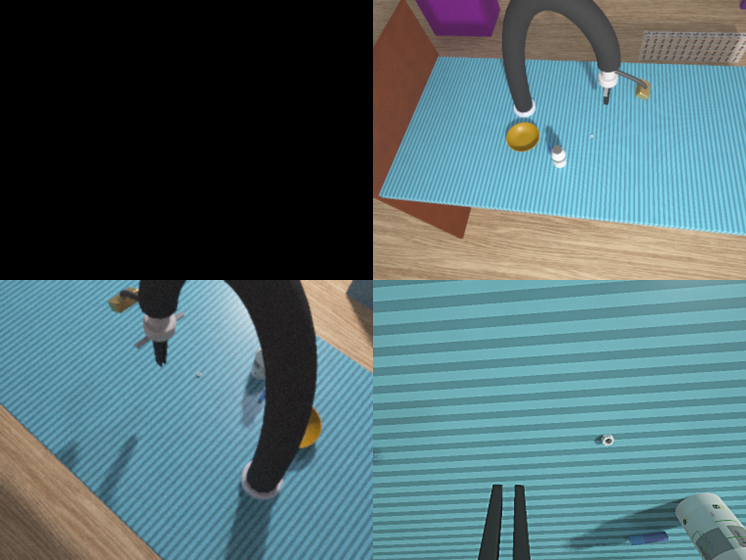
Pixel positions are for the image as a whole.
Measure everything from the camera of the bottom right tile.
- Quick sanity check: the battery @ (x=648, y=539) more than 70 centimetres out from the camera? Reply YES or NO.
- NO.
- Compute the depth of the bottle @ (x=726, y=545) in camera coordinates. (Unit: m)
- Its depth is about 0.268 metres.
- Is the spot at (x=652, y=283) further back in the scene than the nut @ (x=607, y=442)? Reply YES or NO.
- NO.
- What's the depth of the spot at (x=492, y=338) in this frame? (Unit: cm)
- It's roughly 18.6 centimetres from the lens.
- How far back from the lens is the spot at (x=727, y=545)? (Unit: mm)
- 267 millimetres, roughly.
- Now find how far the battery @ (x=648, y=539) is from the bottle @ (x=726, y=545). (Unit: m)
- They're about 0.089 metres apart.
